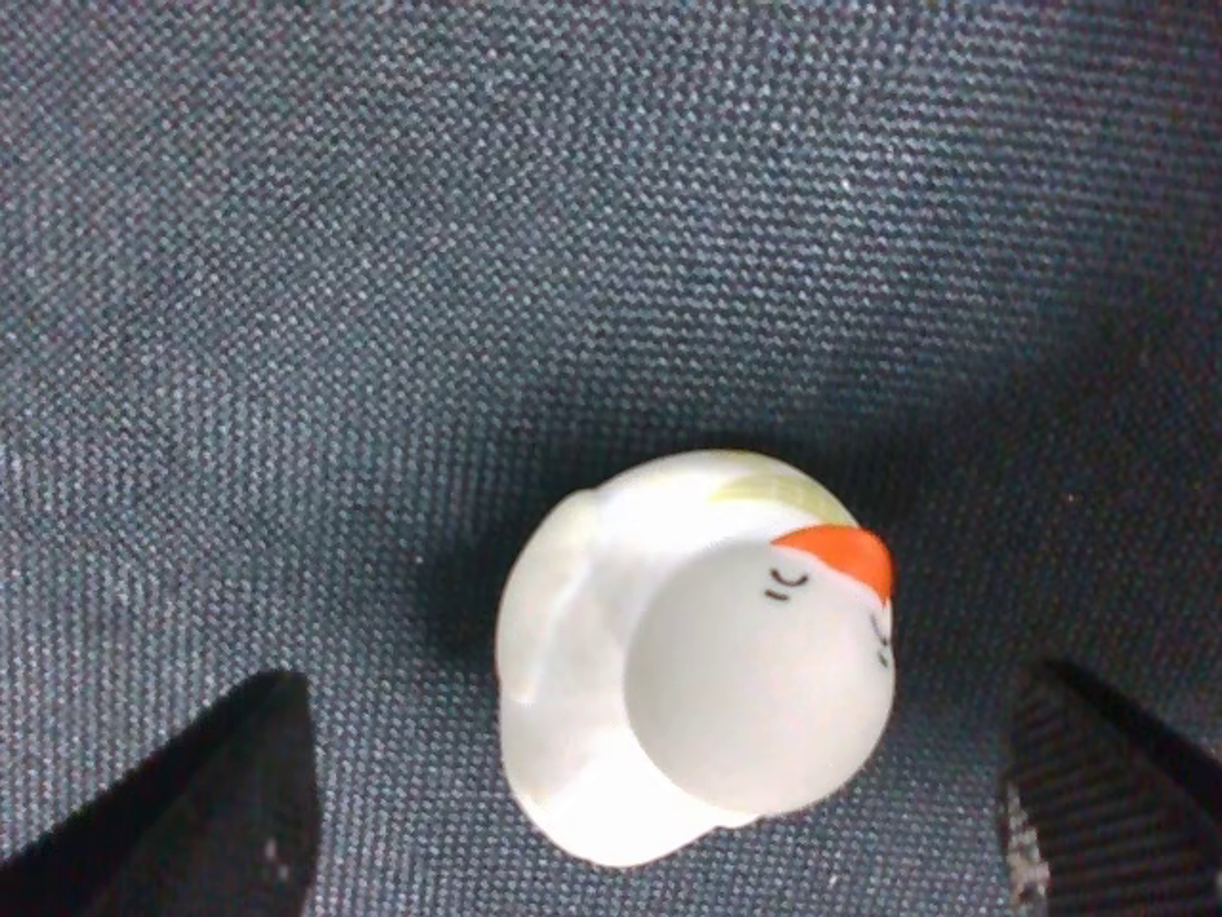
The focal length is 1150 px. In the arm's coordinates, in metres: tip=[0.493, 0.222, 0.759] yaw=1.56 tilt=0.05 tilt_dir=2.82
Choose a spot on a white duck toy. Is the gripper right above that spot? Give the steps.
White duck toy: at (697, 663)
Where the gripper would land: (653, 748)
Offset right in the image ≈ 0.004 m
Offset up in the image ≈ 0.014 m
Image right, in the arm's axes = (cos(yaw), sin(yaw)) = (cos(1.56), sin(1.56)) = (0.011, 1.000)
Image up, in the arm's axes = (-sin(yaw), cos(yaw)) = (-1.000, 0.011)
Move = offset right × image right + offset up × image up = 0.004 × (0.011, 1.000) + 0.014 × (-1.000, 0.011) = (-0.014, 0.004) m
New position = tip + move = (0.493, 0.222) + (-0.014, 0.004) = (0.479, 0.226) m
Length of the move = √((-0.014)² + 0.004²) = 0.015 m
Lined up (within 0.02 m)? 0.015 < 0.02, so yes
